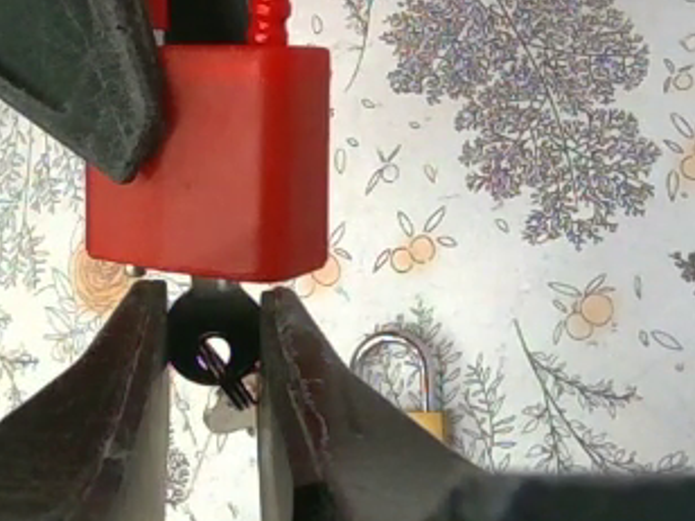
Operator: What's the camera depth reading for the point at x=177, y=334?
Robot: About 137 mm.
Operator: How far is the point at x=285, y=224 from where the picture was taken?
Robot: About 127 mm.
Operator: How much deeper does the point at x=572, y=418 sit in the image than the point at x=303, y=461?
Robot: About 228 mm.
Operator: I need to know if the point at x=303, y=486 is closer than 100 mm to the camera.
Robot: Yes.
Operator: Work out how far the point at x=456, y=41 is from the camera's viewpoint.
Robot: About 356 mm.
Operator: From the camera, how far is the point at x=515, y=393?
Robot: About 320 mm.
